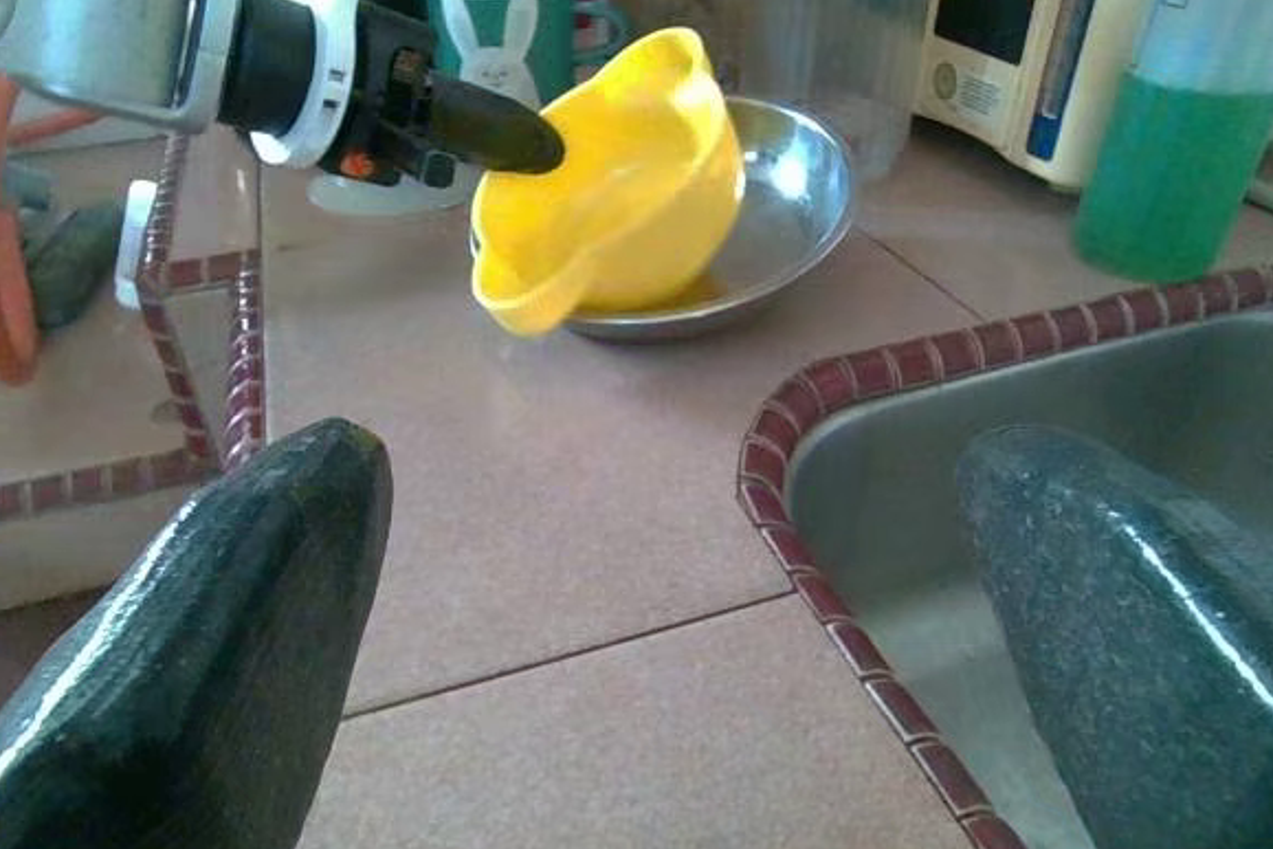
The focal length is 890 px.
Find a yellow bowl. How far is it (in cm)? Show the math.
Position in the image: (607, 234)
Opposite edges: (477, 300), (726, 115)
Span in the image = √((726 − 477)² + (300 − 115)²) = 310 px
Actual span ≈ 11.7 cm
Depth = focal length × actual span / span in the image = 890 × 11.7 / 310 = 33.6 cm
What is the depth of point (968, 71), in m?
0.458
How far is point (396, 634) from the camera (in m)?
0.242
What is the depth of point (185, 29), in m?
0.280
